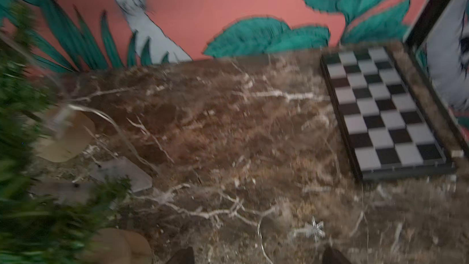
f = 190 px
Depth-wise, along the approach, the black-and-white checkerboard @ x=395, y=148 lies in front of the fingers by 0.217 metres.
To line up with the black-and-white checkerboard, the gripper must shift right.
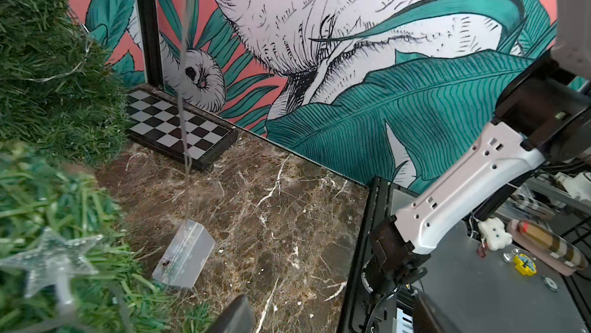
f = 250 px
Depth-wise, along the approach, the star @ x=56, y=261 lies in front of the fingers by 0.012 metres.
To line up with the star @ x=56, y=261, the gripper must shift left.
